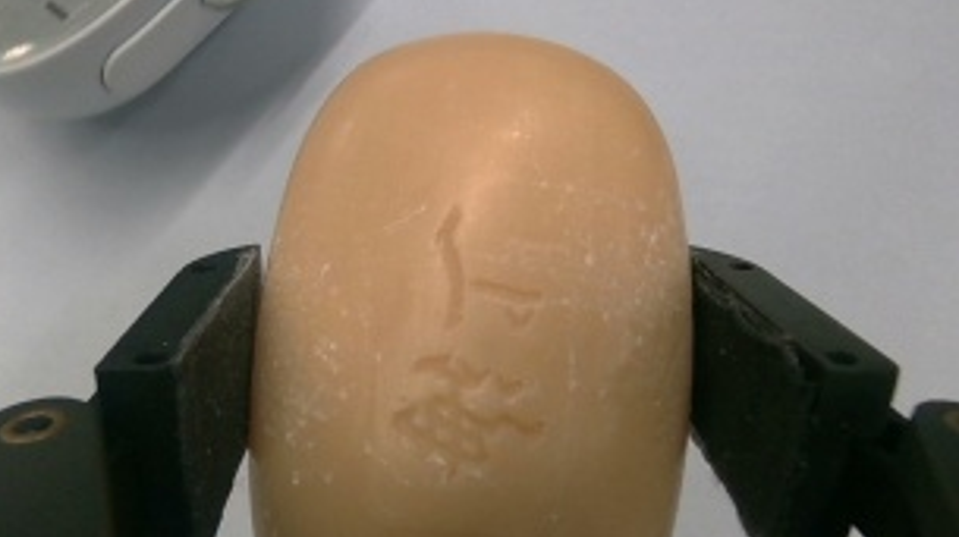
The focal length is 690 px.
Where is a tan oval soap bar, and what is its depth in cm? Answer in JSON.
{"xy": [473, 343], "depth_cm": 7.9}
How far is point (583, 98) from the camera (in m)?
0.092
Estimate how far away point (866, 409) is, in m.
0.072
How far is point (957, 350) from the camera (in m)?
0.192
